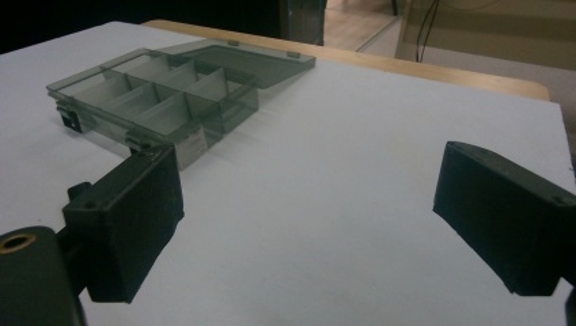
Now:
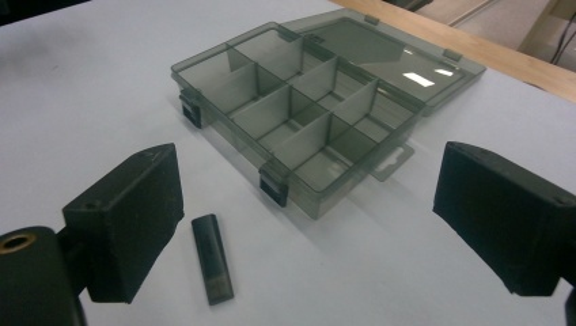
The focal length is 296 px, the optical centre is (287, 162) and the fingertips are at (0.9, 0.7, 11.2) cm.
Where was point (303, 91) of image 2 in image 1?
[163, 84]
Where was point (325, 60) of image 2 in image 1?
[184, 63]
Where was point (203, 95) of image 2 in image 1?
[75, 99]
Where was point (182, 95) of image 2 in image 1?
[59, 106]
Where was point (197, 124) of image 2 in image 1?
[78, 129]
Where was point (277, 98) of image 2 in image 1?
[143, 91]
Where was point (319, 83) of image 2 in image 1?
[183, 81]
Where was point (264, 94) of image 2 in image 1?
[131, 91]
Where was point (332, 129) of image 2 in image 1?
[190, 107]
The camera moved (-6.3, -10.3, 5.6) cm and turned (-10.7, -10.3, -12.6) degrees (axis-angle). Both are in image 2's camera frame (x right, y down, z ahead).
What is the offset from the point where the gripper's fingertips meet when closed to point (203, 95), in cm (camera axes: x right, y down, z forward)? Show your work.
Match in image 1: (75, 99)
Lens distortion: small
Without the rotation = (75, 99) rotated by (10.7, 10.3, 12.6) degrees = (159, 9)
Disparity in y = 9 - 95 = -86 px
Pixels from centre = 9 - 162 = -153 px
Depth = (focal length * move down - pixels from centre * move ahead) / disparity = (296 * (-10.3) - (-153) * 5.6) / (-86) = (-3048.8 - (-856.8)) / (-86) = -2192 / (-86) = 25.5 cm
Right of the camera = (x - centre x) * depth / focal length = (203 - 287) * 25.5 / 296 = -7.2 cm
Down from the camera = (y - centre y) * depth / focal length = (95 - 162) * 25.5 / 296 = -5.8 cm
From the fingertips = (right, down, depth) - fingertips = (-7.2, -5.8, 25.5) - (0.9, 0.7, 11.2) = (-8.1, -6.5, 14.3) cm
Would the fingertips close on that exact spot? no
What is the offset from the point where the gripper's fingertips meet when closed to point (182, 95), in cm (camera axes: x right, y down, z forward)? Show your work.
Match in image 1: (59, 106)
Lens distortion: small
Without the rotation = (59, 106) rotated by (10.7, 10.3, 12.6) degrees = (144, 14)
Disparity in y = 14 - 95 = -81 px
Pixels from centre = 14 - 162 = -148 px
Depth = (focal length * move down - pixels from centre * move ahead) / disparity = (296 * (-10.3) - (-148) * 5.6) / (-81) = (-3048.8 - (-828.8)) / (-81) = -2220 / (-81) = 27.4 cm
Right of the camera = (x - centre x) * depth / focal length = (182 - 287) * 27.4 / 296 = -9.7 cm
Down from the camera = (y - centre y) * depth / focal length = (95 - 162) * 27.4 / 296 = -6.2 cm
From the fingertips = (right, down, depth) - fingertips = (-9.7, -6.2, 27.4) - (0.9, 0.7, 11.2) = (-10.6, -6.9, 16.2) cm
Would the fingertips close on that exact spot? no
